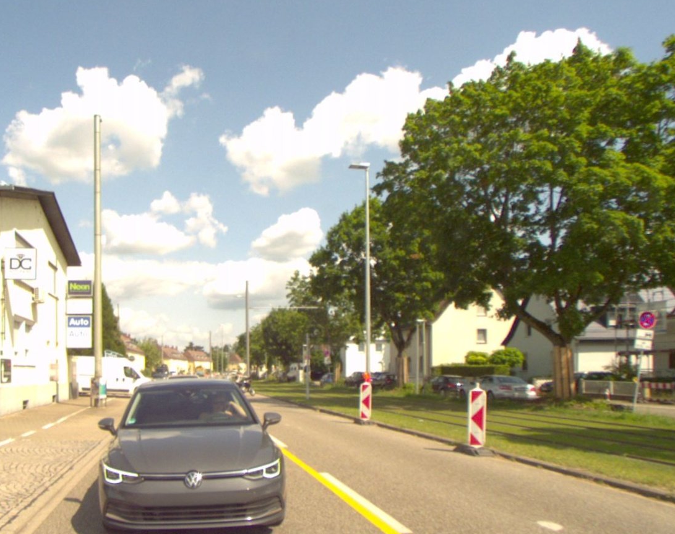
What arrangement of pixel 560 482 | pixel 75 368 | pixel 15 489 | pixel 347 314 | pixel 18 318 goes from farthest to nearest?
pixel 347 314
pixel 75 368
pixel 18 318
pixel 560 482
pixel 15 489

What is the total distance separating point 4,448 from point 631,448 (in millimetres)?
13135

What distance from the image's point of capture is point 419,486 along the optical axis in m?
8.05

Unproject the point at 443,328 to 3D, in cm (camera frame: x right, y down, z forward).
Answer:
(1042, 673, 6494)

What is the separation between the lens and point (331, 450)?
36.8 ft

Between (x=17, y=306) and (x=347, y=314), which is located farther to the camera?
(x=347, y=314)

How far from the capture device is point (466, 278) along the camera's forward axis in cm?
2822

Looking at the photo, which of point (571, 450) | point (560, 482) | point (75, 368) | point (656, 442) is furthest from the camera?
point (75, 368)

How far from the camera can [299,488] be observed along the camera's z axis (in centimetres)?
748

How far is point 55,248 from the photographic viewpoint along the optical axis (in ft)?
77.9

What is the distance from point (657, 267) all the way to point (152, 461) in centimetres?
2685

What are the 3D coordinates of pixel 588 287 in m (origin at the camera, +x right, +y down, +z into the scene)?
(9.82, 1.14, 27.41)

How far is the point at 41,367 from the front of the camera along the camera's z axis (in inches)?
802

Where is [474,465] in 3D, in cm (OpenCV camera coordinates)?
(231, 351, 1051)

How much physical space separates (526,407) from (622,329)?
27362mm

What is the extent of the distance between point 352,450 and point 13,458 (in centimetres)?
667

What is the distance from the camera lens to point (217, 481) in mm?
4488

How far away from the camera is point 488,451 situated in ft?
38.3

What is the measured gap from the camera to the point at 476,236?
25.6 meters

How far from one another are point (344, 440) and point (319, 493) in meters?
6.21

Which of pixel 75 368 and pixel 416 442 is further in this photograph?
pixel 75 368

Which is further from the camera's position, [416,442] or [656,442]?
[656,442]

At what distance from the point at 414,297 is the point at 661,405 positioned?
537 inches
